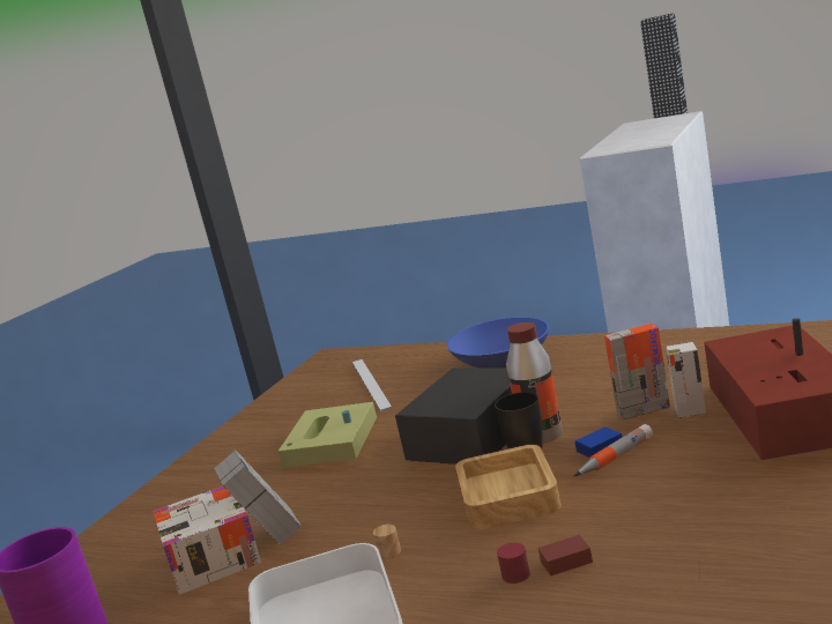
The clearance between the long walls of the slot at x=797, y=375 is 1 centimeter.
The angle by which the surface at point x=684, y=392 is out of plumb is 0 deg.
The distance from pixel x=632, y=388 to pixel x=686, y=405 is 6 centimeters.
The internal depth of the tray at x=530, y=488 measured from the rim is 2 centimeters.
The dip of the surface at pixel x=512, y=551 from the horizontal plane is 2 deg.
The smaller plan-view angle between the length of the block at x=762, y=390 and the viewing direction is 6 deg.
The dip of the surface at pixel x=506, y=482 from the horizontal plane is 0 deg.
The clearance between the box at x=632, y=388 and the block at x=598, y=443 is 4 centimeters.
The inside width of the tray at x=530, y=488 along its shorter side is 7 centimeters.
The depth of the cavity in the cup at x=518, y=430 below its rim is 6 centimeters.
